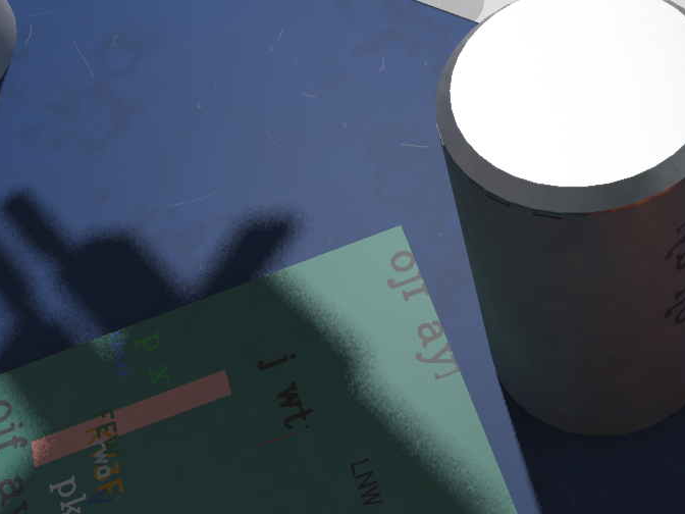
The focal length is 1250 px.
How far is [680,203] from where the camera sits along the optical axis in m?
0.267

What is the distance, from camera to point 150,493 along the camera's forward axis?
1.200 ft

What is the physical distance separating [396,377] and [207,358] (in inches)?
2.38

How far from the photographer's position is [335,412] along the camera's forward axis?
0.367 metres

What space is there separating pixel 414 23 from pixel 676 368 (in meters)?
0.186

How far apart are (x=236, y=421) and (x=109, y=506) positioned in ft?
0.145

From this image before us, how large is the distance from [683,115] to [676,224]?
2.5cm

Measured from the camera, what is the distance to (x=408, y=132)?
17.12 inches

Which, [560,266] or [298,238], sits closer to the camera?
[560,266]

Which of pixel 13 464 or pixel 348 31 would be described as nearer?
pixel 13 464

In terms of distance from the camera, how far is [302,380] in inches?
14.78

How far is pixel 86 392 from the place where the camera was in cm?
38.9

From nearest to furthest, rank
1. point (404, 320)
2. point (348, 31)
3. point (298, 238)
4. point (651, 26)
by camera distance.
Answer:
1. point (651, 26)
2. point (404, 320)
3. point (298, 238)
4. point (348, 31)

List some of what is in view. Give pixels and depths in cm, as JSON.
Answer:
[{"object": "can", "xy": [592, 202], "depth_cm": 26.1}]

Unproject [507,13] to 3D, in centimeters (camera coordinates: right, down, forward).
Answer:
(3.8, -5.7, 29.1)

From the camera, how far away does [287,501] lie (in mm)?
355

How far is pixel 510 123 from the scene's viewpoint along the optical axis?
273mm

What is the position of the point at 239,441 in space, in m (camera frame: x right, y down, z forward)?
(-0.031, 0.054, 0.369)
